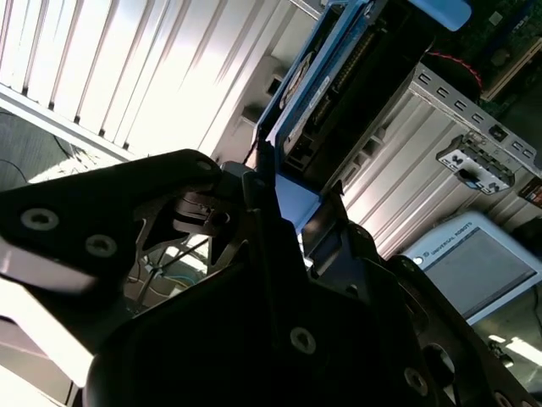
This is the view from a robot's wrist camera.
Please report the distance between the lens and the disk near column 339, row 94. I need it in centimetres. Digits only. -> 12.9
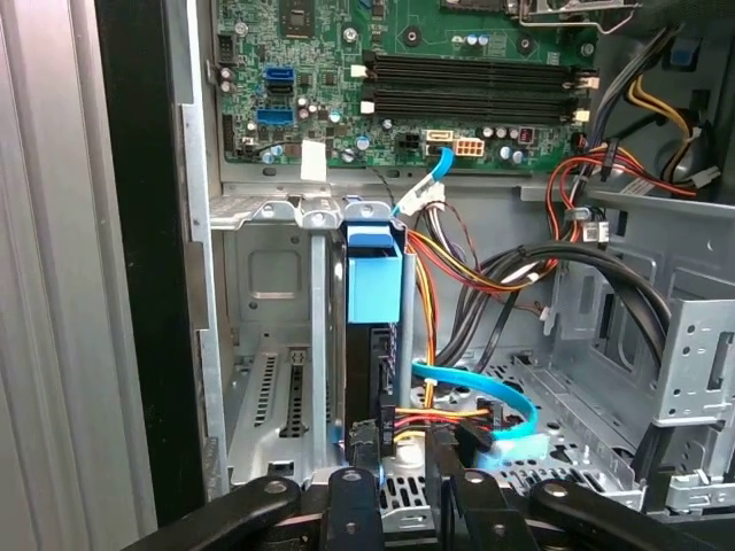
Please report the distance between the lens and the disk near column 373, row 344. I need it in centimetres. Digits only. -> 18.9
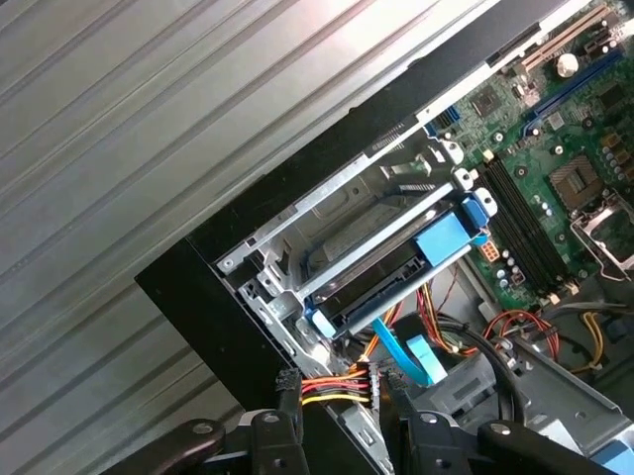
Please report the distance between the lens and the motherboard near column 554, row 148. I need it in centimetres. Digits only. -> 35.5
